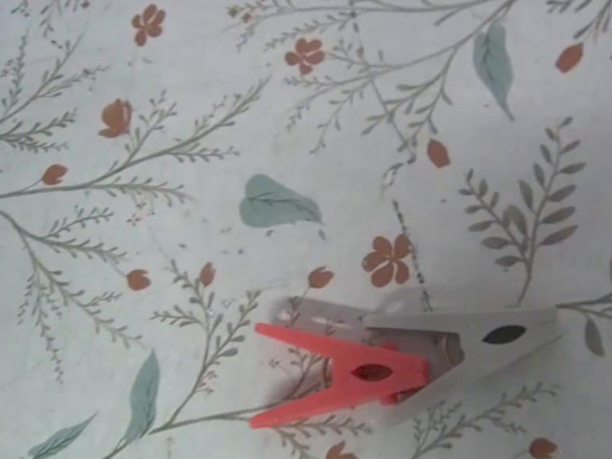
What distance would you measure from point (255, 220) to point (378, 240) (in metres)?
0.045

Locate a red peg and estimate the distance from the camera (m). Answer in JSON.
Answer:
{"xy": [342, 374], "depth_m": 0.151}

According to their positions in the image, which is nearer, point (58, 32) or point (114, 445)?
point (114, 445)

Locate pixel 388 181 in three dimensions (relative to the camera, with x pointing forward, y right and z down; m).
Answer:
(0.177, 0.029, -0.014)

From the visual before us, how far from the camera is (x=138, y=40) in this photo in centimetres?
23.8

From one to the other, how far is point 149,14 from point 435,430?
193mm

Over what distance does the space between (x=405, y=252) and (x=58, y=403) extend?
0.134 metres

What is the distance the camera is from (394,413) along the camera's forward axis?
6.06 inches

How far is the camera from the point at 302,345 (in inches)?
6.23

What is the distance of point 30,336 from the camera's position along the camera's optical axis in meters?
0.213

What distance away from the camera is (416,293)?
162 millimetres

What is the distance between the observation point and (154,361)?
19.0 centimetres

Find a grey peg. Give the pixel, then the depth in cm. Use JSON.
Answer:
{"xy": [483, 339], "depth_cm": 13.9}

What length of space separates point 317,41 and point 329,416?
126mm

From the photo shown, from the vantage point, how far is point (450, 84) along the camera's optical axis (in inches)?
7.04

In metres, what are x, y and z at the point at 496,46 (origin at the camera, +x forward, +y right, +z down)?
(0.177, 0.065, -0.057)

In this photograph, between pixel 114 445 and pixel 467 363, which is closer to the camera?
pixel 467 363

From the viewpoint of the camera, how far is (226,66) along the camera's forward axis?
21.7 centimetres
